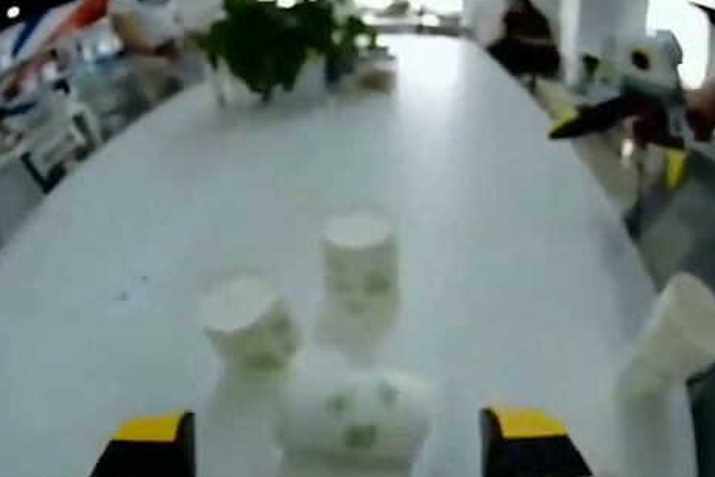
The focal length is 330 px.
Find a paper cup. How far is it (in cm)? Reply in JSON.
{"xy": [250, 325], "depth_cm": 18.5}
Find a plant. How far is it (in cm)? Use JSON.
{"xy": [262, 41], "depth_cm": 52.7}
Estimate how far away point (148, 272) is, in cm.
35.2
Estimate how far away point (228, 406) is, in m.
0.23
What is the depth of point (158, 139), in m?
0.68
